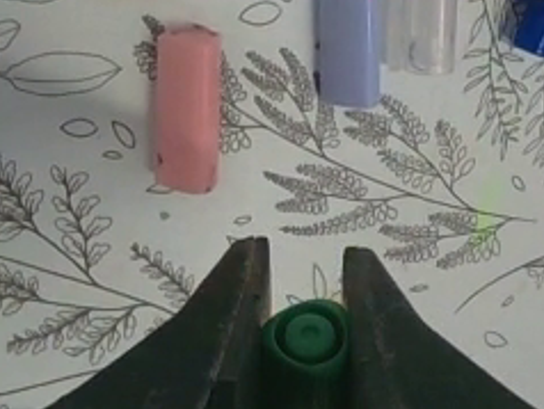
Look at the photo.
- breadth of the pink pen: 1.2 cm
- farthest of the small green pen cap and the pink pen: the pink pen
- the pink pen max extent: 3.3 cm
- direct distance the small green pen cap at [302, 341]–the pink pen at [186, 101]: 6.6 cm
